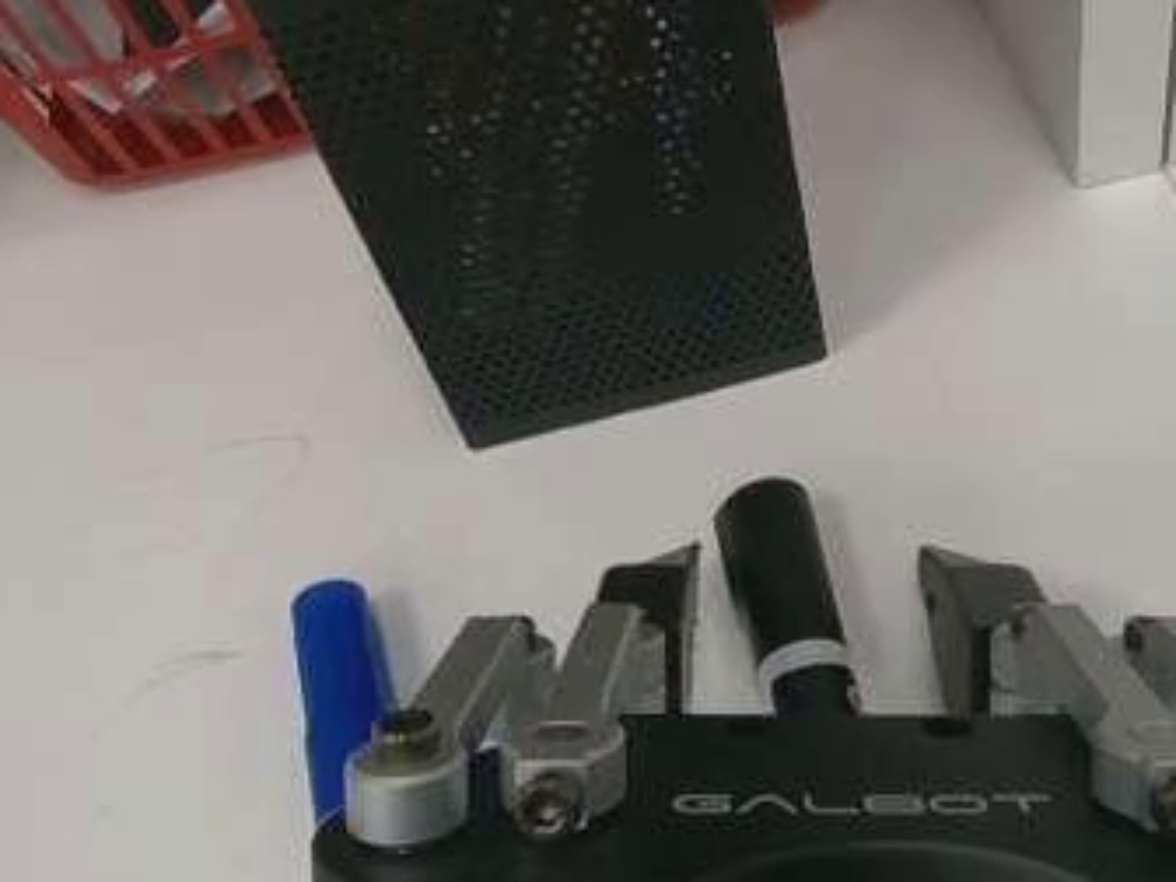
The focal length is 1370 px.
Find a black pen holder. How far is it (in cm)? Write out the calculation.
Pixel: (540, 99)
Opposite edges: (306, 117), (765, 5)
Apparent span = sqrt((765 - 306)^2 + (117 - 5)^2) = 472 px
True span ≈ 6.9 cm
Depth = focal length * true span / apparent span = 1370 * 6.9 / 472 = 20.0 cm
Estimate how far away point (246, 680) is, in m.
0.24
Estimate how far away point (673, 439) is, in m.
0.26
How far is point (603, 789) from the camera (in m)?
0.12
